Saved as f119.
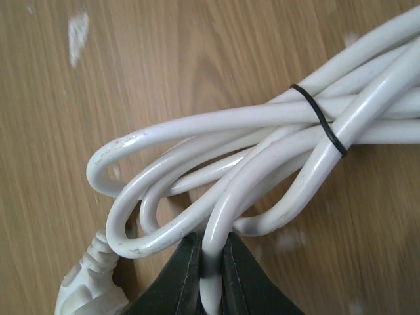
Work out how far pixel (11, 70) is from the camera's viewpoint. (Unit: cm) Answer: 15.7 cm.
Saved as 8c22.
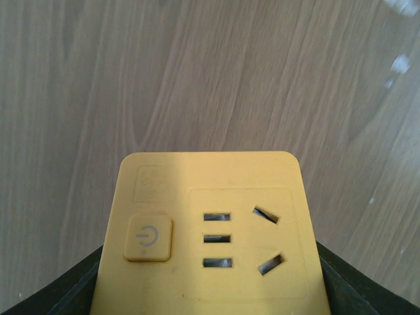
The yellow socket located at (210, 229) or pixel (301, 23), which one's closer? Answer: The yellow socket located at (210, 229).
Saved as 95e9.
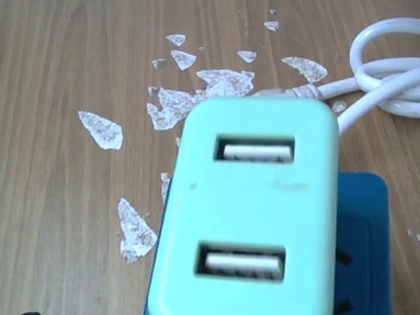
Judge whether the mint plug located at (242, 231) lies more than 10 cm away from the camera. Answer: No.
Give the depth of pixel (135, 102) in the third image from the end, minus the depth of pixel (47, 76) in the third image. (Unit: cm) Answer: -14.6 cm.
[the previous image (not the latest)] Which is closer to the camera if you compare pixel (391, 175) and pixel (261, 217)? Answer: Pixel (261, 217).
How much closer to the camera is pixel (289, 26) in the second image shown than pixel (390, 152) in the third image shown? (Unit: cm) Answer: 5.0 cm.
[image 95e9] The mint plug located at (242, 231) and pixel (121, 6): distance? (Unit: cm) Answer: 26.6 cm.
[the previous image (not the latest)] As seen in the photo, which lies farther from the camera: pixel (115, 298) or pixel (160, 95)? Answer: Pixel (160, 95).
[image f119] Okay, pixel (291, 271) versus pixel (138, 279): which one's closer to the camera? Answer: Pixel (291, 271).
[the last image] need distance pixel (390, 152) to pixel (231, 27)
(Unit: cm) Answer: 12.4 cm.
